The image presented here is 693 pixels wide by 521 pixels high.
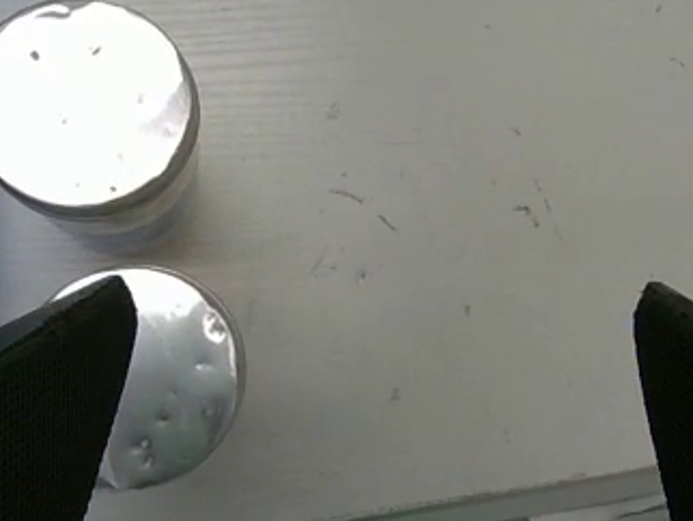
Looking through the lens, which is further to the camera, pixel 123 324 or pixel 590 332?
pixel 590 332

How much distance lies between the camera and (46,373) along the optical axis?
121 millimetres

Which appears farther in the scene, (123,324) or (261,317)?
(261,317)

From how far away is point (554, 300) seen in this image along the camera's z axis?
15.60 inches

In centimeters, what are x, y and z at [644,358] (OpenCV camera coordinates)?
(5.1, 1.7, 14.1)

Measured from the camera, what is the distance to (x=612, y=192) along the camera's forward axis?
0.404 m

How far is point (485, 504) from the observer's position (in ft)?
1.276

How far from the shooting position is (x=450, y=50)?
395 mm

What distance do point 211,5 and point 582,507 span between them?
0.290 metres

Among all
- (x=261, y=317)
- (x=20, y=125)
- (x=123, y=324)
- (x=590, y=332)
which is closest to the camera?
(x=123, y=324)

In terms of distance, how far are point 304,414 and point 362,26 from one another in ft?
0.583

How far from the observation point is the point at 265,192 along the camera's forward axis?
37.7cm

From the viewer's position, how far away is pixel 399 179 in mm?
387

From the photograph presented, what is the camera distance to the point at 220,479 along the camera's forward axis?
36.8 centimetres

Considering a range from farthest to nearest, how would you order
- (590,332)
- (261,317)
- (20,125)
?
(590,332), (261,317), (20,125)

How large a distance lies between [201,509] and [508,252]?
17.6 cm

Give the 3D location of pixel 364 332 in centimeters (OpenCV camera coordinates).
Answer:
(0.9, 3.2, 38.1)

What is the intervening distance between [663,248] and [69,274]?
27.6cm

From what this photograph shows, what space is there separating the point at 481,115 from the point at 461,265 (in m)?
0.073

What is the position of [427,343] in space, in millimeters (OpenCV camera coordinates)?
(37, 37, 385)

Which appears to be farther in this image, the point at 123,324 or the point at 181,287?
the point at 181,287

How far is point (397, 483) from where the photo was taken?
1.245ft

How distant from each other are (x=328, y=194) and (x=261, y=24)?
83 mm
